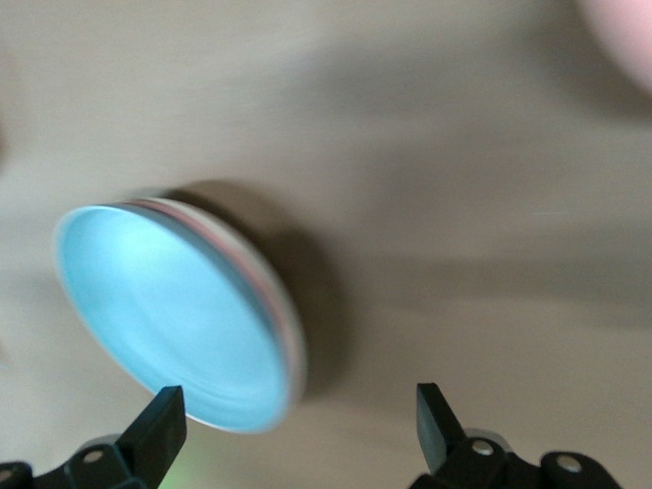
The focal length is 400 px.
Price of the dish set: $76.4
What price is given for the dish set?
$76.4
How far does the hand need to go straight ahead to be even with the blue plate at pixel <167, 317>?
Along the gripper's pointing direction, the blue plate at pixel <167, 317> lies ahead of the fingertips by 15.6 centimetres.
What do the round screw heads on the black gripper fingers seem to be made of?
Metal
left or right of the jaws: the blue plate at pixel <167, 317>
The lateral correction needed for the blue plate at pixel <167, 317> is to the left.
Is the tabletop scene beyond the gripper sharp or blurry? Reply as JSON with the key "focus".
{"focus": "blurry"}
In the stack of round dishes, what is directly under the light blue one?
A pinkish dish
